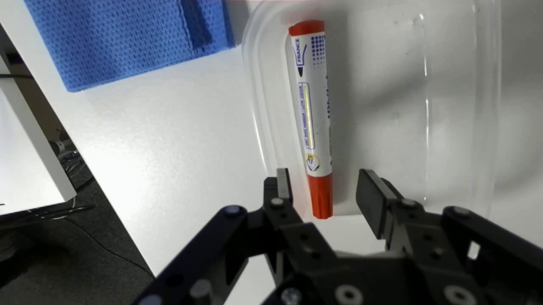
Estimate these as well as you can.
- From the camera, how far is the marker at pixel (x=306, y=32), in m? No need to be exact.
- The depth is 0.18 metres.
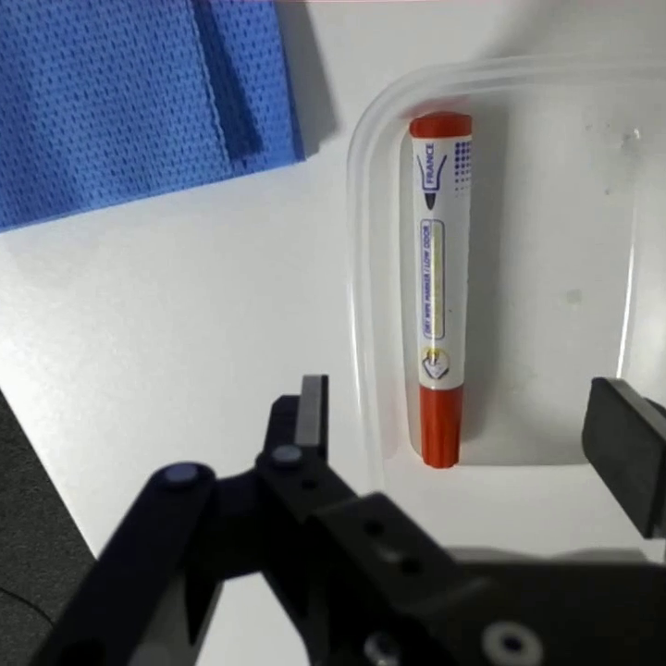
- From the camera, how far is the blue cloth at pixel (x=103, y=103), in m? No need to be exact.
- The depth is 0.24 metres.
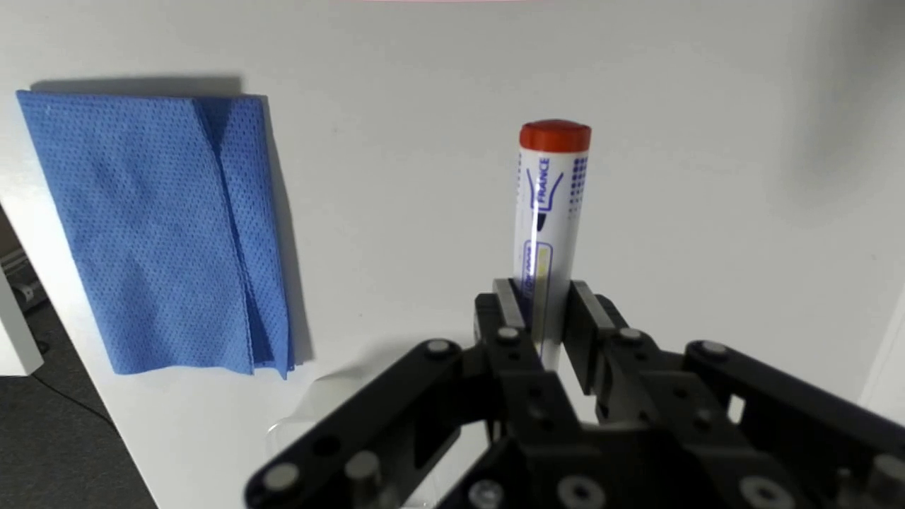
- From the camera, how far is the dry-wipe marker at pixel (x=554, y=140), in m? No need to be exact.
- The depth is 0.13 metres.
